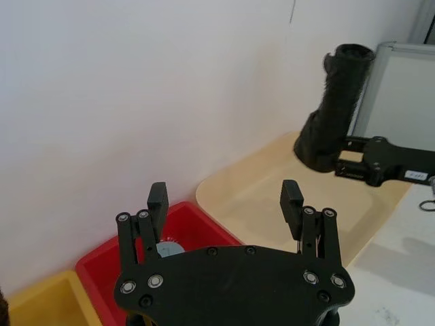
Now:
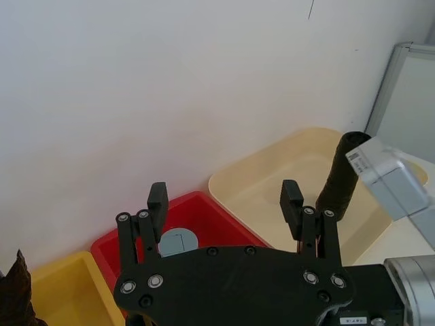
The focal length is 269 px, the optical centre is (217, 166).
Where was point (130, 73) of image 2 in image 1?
[107, 85]
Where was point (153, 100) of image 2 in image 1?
[134, 112]
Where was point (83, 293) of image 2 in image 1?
[69, 314]
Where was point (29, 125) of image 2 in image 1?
[0, 145]
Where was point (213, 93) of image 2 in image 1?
[196, 102]
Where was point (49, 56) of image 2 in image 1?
[18, 72]
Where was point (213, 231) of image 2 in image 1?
[203, 242]
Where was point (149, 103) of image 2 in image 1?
[130, 115]
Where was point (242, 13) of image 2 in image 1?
[222, 20]
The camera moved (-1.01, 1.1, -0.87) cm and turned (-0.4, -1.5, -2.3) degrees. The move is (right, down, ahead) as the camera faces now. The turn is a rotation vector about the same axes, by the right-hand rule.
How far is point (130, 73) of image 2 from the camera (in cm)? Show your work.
Same point in image 1: (107, 85)
Lens distortion: small
Corrected for the turn = (107, 85) rotated by (0.4, 1.5, 2.3) degrees = (118, 80)
Shift in x = 118 − 130 = -12 px
Pixels from centre = 118 − 217 = -99 px
Depth = (focal length × move right − pixels from centre × move ahead) ÷ shift = (269 × (-1.01) − (-99) × (-0.87)) ÷ (-12) = (-271.69 − 86.13) ÷ (-12) = -357.82 ÷ (-12) = 29.8 cm
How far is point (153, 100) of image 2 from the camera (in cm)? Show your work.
Same point in image 1: (134, 112)
Lens distortion: small
Corrected for the turn = (134, 112) rotated by (0.4, 1.5, 2.3) degrees = (144, 107)
Shift in x = 144 − 153 = -9 px, too small to triangulate
Depth by eye ≈ 33.4 cm
